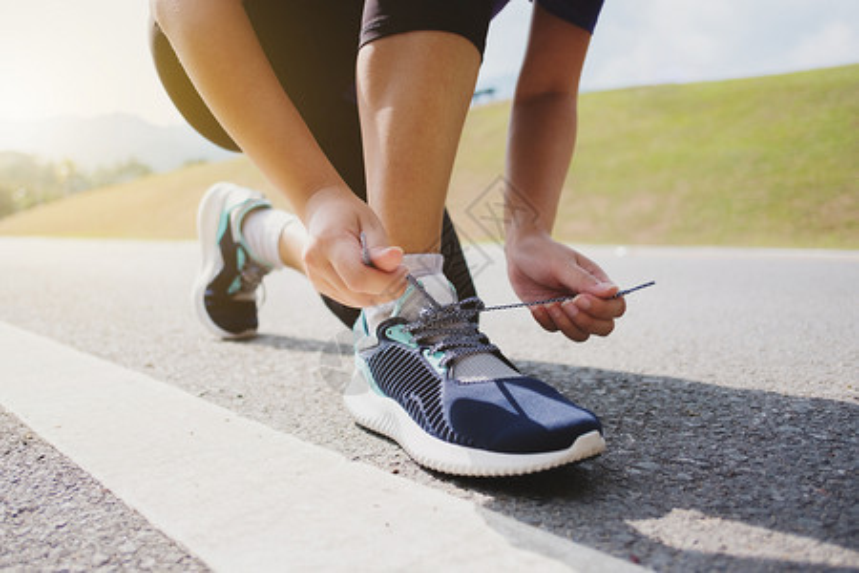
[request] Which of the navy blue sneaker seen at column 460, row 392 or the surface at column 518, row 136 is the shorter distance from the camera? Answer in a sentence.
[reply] For the navy blue sneaker seen at column 460, row 392 versus the surface at column 518, row 136, closer to the camera is the navy blue sneaker seen at column 460, row 392.
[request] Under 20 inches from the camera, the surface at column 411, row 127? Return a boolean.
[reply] false
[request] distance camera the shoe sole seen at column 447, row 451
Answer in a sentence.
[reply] Along the camera's viewing axis, the shoe sole seen at column 447, row 451 is 85.9 centimetres out.
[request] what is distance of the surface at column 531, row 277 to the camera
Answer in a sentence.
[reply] Measured from the camera, the surface at column 531, row 277 is 114.8 centimetres away.
